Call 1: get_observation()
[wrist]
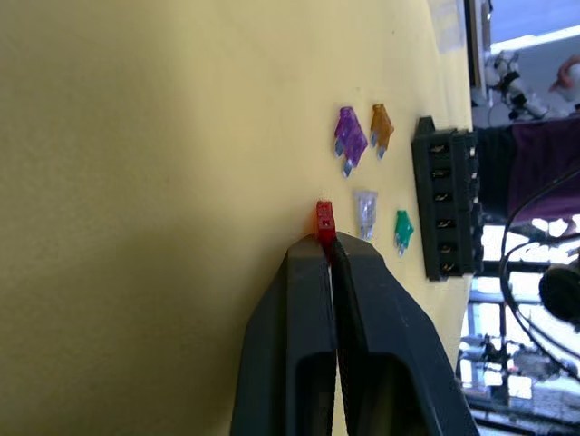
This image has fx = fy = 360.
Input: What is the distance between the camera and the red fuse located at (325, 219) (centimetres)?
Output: 10.4 cm
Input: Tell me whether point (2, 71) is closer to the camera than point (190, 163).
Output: yes
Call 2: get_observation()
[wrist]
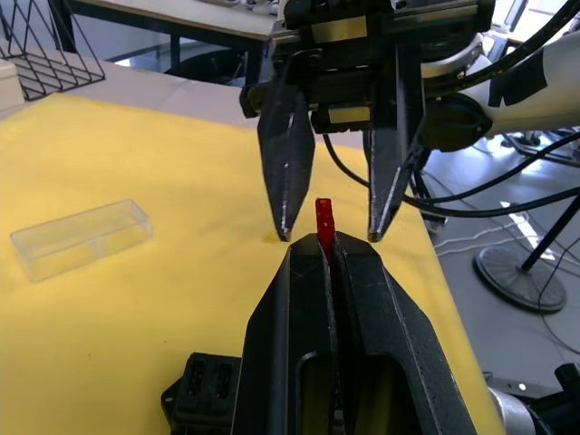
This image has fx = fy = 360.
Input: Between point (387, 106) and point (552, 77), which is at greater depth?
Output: point (552, 77)
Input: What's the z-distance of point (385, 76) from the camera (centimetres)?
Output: 12.4 cm
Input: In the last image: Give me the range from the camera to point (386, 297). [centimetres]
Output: 6.7 cm
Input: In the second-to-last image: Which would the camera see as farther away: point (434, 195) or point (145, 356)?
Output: point (434, 195)
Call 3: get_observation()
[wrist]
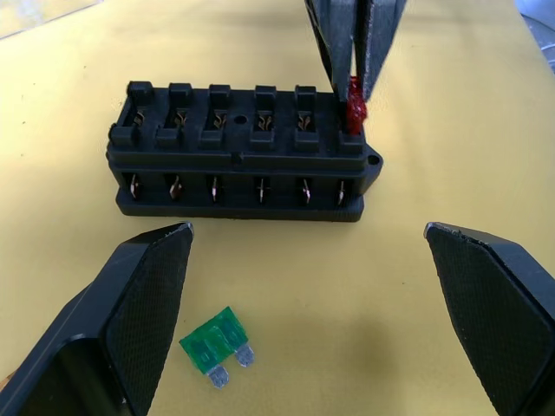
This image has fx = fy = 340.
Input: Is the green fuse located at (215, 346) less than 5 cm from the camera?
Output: no
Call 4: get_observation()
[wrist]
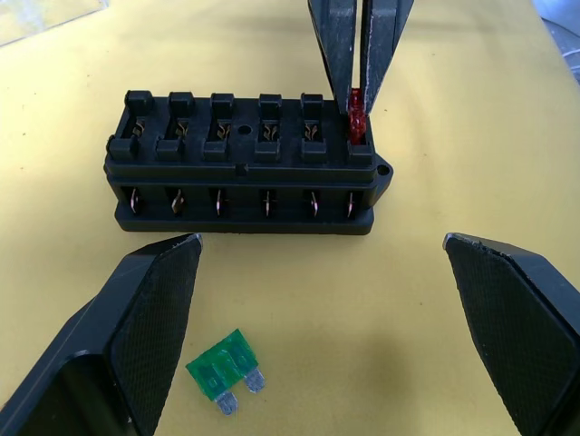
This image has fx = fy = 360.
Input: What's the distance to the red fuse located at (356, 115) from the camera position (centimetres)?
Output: 12.1 cm
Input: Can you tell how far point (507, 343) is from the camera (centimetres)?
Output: 7.4 cm
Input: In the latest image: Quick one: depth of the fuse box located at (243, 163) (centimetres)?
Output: 12.0 cm
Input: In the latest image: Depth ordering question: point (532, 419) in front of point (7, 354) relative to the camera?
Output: yes
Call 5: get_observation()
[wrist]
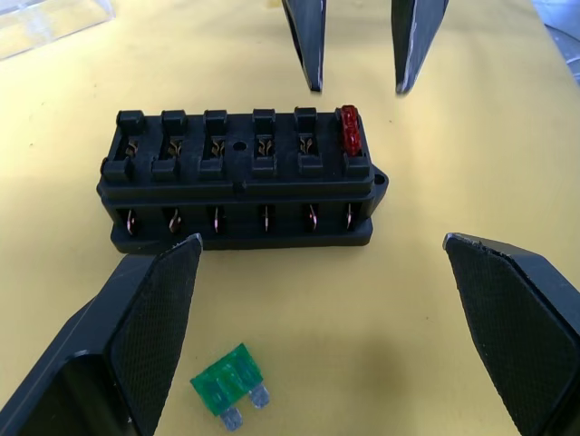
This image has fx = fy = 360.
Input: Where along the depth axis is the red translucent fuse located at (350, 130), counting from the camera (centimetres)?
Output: 12.3 cm
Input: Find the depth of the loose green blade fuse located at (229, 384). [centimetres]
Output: 10.2 cm
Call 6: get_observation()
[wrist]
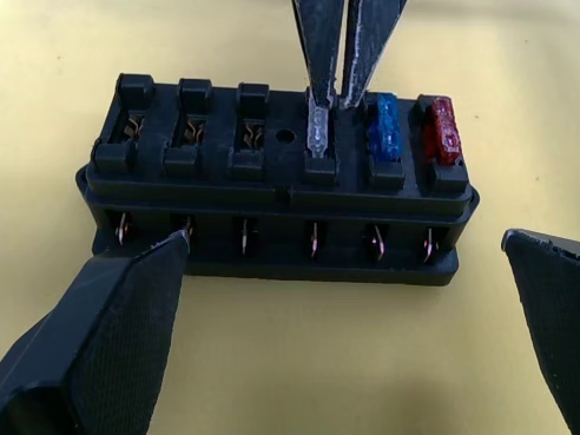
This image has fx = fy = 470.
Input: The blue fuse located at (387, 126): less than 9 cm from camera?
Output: no
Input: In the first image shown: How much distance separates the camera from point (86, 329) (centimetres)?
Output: 5.6 cm
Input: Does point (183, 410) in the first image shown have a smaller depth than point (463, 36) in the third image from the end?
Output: yes
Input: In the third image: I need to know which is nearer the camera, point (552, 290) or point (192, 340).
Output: point (552, 290)
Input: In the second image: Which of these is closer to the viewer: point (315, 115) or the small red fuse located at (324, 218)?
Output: the small red fuse located at (324, 218)
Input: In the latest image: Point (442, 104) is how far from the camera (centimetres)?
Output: 11.8 cm
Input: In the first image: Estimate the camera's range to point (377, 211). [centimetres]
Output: 15.6 cm
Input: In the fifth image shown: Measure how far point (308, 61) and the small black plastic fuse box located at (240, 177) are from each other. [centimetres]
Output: 4.2 cm
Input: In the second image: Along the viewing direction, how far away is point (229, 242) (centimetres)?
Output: 31.2 cm
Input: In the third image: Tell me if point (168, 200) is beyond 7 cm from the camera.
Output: yes
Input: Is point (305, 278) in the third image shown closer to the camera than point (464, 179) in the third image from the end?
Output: yes
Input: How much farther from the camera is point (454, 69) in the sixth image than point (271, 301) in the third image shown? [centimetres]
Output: 6.1 cm
